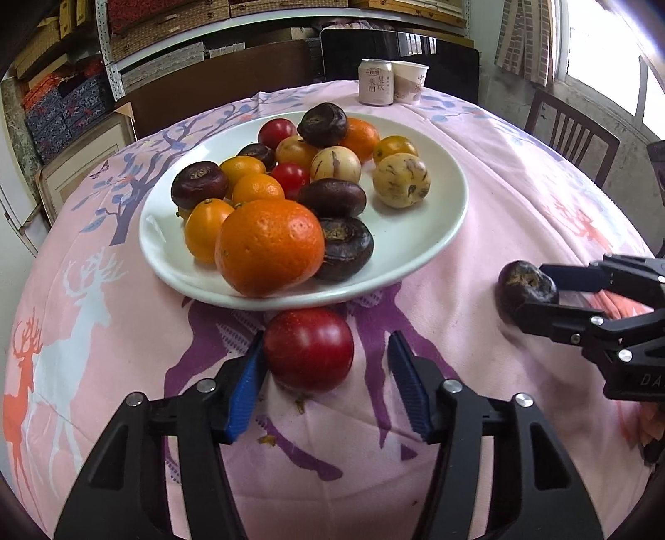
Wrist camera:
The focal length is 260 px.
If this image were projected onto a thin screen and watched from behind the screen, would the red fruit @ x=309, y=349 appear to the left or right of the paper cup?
Right.

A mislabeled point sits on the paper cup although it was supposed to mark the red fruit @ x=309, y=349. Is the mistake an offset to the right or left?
Right.

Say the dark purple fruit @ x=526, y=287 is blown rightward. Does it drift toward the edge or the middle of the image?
The edge.

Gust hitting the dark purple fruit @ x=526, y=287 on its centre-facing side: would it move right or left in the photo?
Right.

